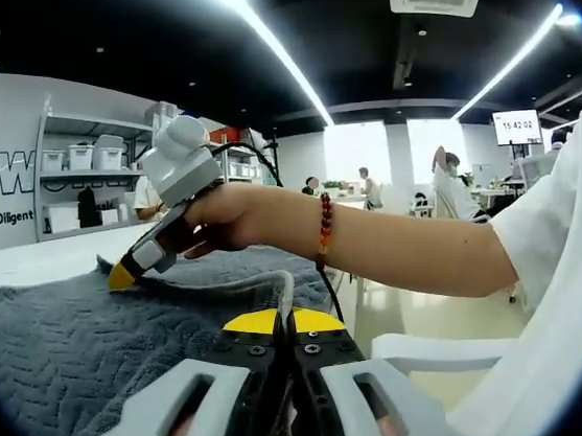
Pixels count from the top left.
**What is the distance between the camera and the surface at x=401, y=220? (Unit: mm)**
Approximately 187 millimetres.

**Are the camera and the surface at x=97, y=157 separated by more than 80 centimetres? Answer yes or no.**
Yes

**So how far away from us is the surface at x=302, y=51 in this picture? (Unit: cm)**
I'd estimate 246.3 centimetres.

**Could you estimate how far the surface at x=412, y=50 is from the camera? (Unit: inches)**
I'd estimate 82.4 inches.

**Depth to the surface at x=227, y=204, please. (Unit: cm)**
Approximately 19.1 centimetres.

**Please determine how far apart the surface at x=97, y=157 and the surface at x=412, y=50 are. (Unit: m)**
4.131 metres

